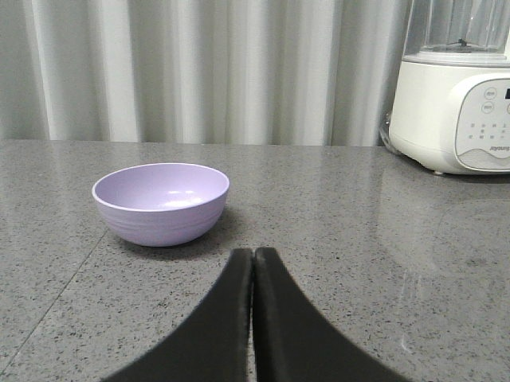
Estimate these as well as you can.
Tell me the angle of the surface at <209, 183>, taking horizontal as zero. 70 degrees
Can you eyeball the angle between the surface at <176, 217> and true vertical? 12 degrees
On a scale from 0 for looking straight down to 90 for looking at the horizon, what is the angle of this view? 68 degrees
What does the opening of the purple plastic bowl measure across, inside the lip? 12.9 cm
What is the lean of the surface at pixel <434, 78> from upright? 1 degree
